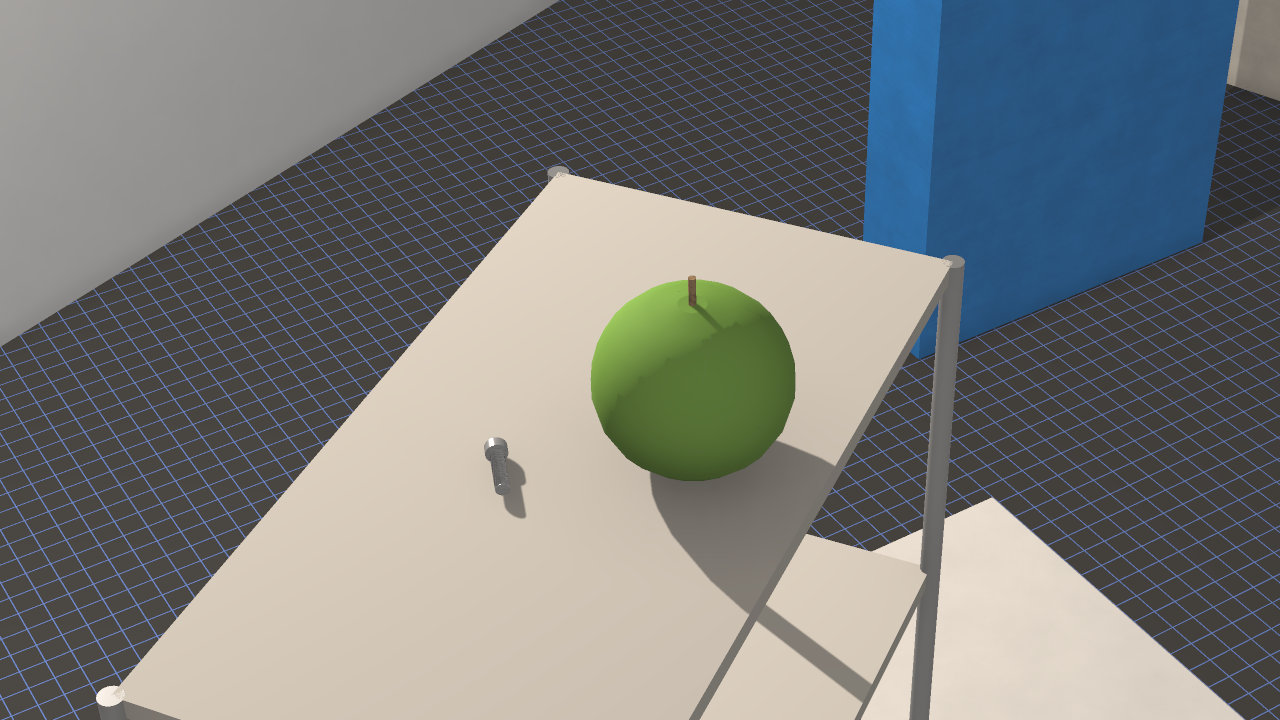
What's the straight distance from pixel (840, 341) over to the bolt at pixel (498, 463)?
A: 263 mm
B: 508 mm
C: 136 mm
C: 136 mm
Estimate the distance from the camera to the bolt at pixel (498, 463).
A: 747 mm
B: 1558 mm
A: 747 mm
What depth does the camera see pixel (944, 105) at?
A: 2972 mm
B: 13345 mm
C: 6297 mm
A: 2972 mm
